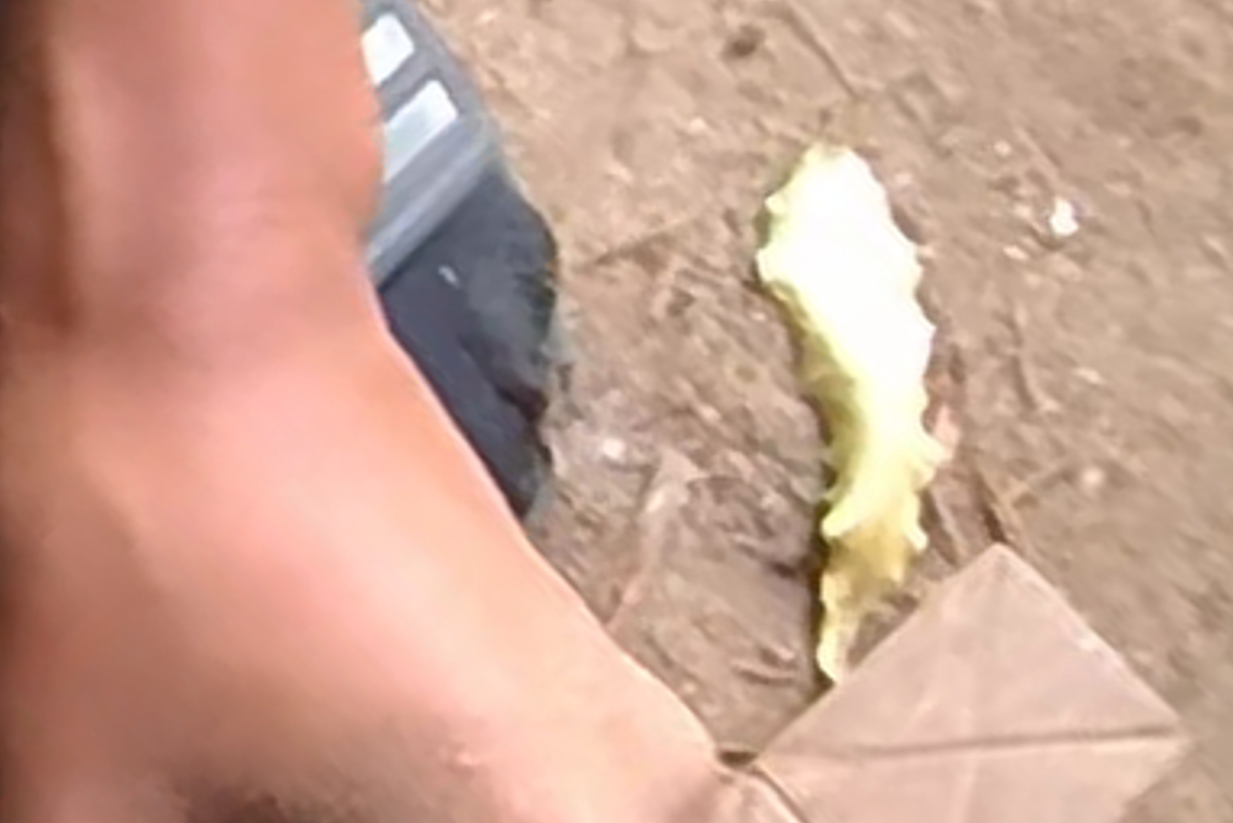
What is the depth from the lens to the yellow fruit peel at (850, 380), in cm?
46.9
